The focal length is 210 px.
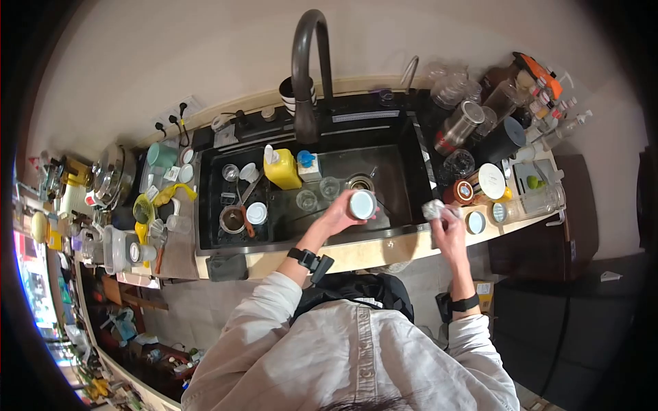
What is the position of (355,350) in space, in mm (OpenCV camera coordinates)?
(34, 230, 260)

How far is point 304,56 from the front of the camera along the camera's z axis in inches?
9.38

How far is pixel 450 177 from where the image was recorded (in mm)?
548

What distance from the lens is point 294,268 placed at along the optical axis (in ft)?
1.27

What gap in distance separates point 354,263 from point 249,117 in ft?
1.70

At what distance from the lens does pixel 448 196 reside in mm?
554

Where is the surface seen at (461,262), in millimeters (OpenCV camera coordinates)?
(264, 129, 361)

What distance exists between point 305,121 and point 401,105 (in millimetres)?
399

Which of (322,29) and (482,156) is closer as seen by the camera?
(322,29)

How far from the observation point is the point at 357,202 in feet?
1.58

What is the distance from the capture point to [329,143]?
0.77 metres

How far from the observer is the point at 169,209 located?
0.53 m

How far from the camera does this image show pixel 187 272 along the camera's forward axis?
0.51m

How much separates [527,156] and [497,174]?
265mm

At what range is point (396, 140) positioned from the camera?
2.309 ft

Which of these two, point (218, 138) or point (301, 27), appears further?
point (218, 138)

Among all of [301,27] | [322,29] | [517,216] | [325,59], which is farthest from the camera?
[517,216]

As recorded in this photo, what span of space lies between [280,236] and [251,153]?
1.080ft

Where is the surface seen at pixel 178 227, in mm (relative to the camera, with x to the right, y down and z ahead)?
(-485, 85, 527)

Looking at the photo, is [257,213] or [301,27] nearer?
[301,27]

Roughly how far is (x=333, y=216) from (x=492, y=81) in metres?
0.68

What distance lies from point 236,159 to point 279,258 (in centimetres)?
38.4

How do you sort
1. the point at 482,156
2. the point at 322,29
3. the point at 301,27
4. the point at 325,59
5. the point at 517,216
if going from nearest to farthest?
the point at 301,27 < the point at 322,29 < the point at 325,59 < the point at 482,156 < the point at 517,216
